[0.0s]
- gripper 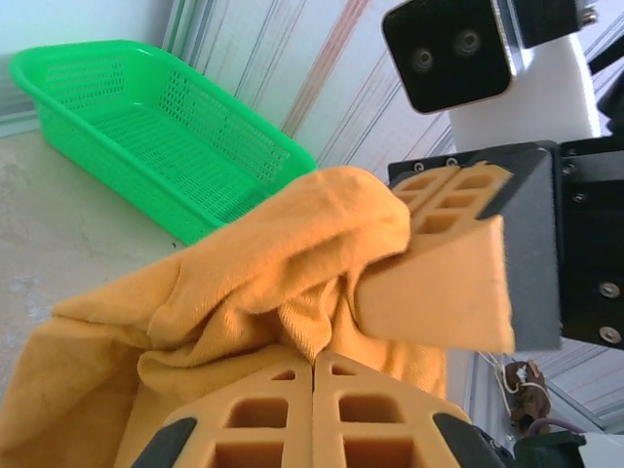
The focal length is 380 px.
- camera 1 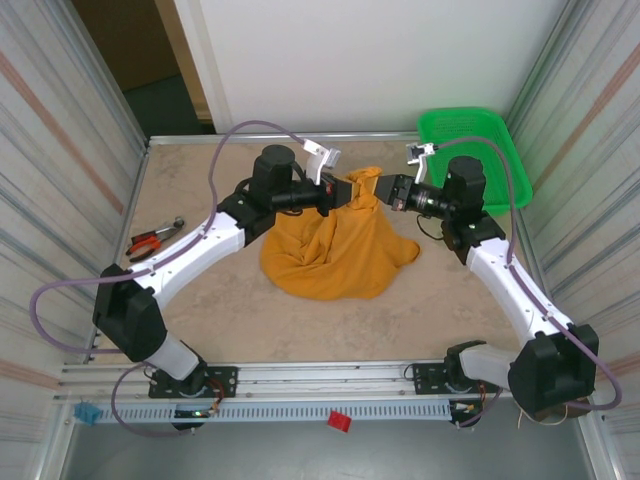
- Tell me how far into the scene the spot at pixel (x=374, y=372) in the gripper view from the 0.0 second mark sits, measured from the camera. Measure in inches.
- Estimated at 3.1 inches.
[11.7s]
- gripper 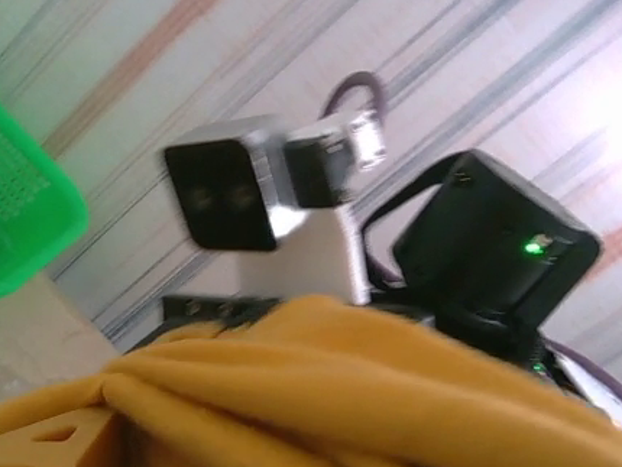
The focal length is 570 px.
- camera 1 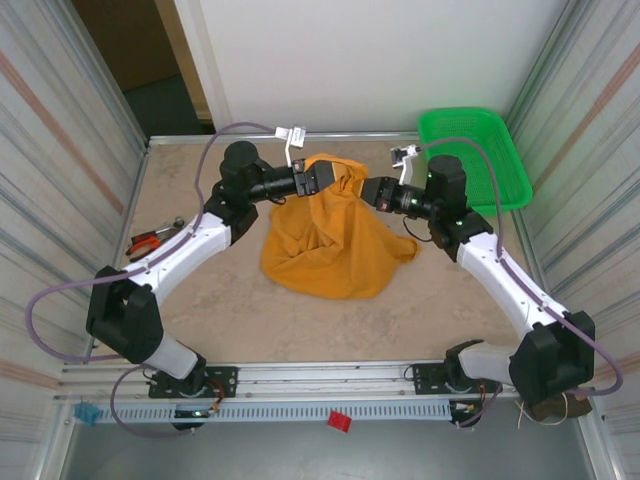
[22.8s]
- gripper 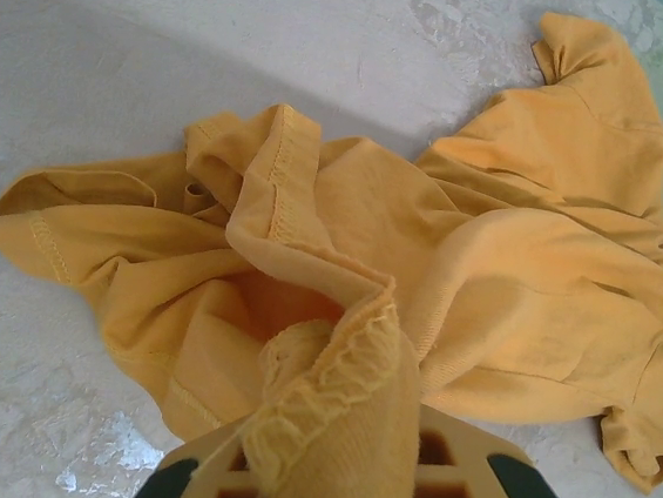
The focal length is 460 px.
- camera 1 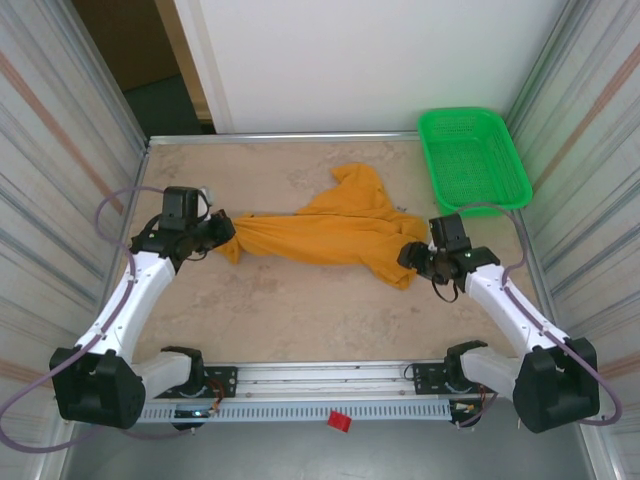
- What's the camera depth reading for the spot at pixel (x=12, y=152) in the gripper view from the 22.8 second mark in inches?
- 8.4 inches or so.
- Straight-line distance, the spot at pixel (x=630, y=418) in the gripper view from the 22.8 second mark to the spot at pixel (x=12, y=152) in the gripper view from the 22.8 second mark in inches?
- It's about 17.7 inches.
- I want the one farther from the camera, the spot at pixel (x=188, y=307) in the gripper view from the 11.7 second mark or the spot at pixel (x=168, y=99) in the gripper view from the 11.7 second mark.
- The spot at pixel (x=168, y=99) in the gripper view from the 11.7 second mark sits farther back.
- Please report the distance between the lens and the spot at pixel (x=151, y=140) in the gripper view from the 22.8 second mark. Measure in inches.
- Depth: 9.5 inches.
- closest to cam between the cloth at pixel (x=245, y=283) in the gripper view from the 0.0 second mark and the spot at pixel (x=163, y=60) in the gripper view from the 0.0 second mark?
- Looks like the cloth at pixel (x=245, y=283) in the gripper view from the 0.0 second mark.
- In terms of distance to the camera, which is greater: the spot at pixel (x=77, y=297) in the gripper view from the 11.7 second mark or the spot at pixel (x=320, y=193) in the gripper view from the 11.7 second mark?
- The spot at pixel (x=77, y=297) in the gripper view from the 11.7 second mark lies farther out.
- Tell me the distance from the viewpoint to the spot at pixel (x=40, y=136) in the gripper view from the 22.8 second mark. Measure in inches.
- 8.6 inches or so.
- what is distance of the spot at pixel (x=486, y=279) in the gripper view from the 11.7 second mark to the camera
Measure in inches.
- About 9.3 inches.
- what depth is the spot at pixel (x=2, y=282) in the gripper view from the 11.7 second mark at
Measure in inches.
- 17.3 inches or so.
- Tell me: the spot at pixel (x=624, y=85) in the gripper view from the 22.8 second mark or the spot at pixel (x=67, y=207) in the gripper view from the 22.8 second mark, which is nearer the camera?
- Closer: the spot at pixel (x=67, y=207) in the gripper view from the 22.8 second mark
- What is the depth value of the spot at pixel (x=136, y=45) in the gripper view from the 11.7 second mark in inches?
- Looks like 25.0 inches.
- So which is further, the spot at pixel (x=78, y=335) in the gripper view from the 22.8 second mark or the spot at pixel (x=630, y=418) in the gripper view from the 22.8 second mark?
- The spot at pixel (x=630, y=418) in the gripper view from the 22.8 second mark is deeper.
